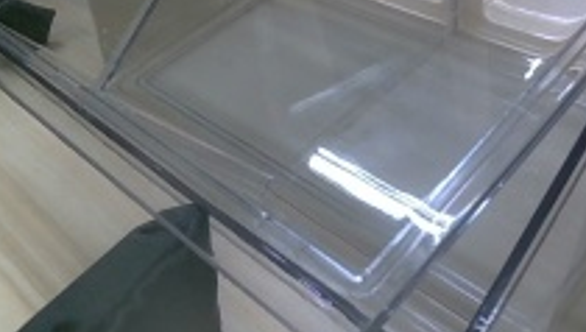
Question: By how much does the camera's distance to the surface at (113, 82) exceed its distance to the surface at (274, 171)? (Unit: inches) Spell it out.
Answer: three inches

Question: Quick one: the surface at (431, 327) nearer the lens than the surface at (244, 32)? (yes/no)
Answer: yes

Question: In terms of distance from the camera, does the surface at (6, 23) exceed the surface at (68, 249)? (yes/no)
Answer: yes

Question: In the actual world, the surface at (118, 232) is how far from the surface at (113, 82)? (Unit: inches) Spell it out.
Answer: four inches

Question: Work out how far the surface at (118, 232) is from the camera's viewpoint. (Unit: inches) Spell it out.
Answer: ten inches

